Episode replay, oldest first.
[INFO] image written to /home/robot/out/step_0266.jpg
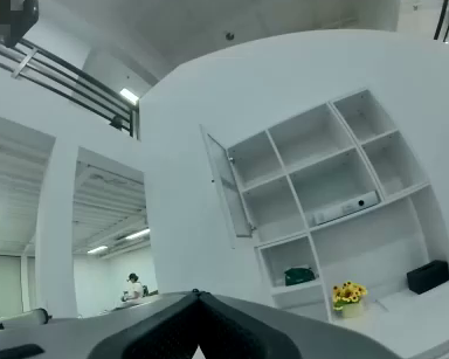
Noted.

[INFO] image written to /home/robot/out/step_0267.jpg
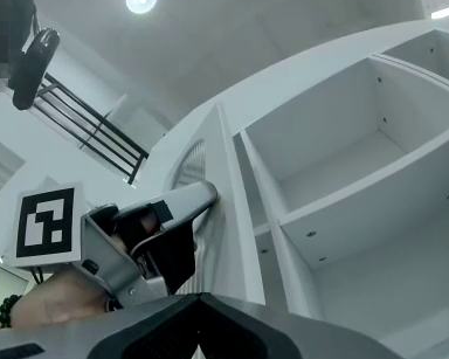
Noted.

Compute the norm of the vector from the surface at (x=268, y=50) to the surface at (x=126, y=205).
Looks like 446 cm.
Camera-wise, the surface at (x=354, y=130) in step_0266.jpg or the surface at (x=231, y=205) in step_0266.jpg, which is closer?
The surface at (x=231, y=205) in step_0266.jpg, it seems.
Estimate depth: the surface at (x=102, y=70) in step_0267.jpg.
Estimated at 262 cm.
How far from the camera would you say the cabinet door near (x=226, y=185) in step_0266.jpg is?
Roughly 85 cm.
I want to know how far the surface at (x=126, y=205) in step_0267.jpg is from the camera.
It's 152 cm away.
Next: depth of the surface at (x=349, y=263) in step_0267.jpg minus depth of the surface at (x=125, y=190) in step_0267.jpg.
About -127 cm.
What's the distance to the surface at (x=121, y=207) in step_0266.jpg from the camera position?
It's 292 cm away.
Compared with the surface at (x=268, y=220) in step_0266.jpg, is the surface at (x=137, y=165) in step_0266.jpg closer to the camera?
No.
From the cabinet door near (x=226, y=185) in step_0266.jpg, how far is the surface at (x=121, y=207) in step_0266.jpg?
It comes to 287 cm.
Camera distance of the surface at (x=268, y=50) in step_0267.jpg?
The depth is 381 cm.
